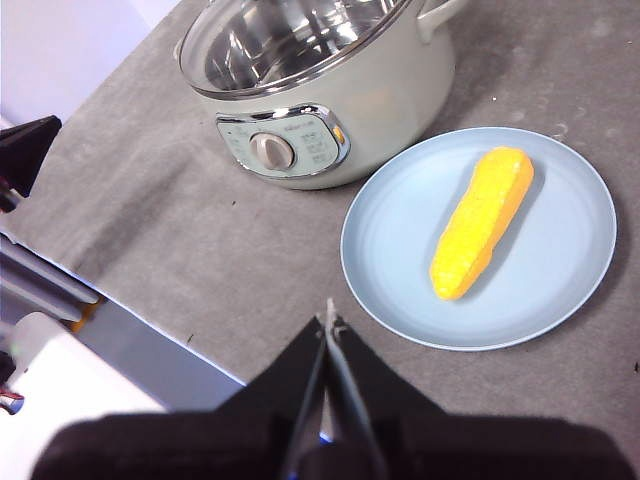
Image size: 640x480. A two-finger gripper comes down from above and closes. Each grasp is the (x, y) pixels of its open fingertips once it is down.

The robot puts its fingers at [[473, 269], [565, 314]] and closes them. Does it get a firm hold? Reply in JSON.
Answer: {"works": false, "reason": "finger_hits_object"}

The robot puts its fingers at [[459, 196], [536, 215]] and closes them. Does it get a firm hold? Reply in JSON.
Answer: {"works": true}

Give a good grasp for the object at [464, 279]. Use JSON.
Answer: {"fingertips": [[456, 201], [527, 231]]}

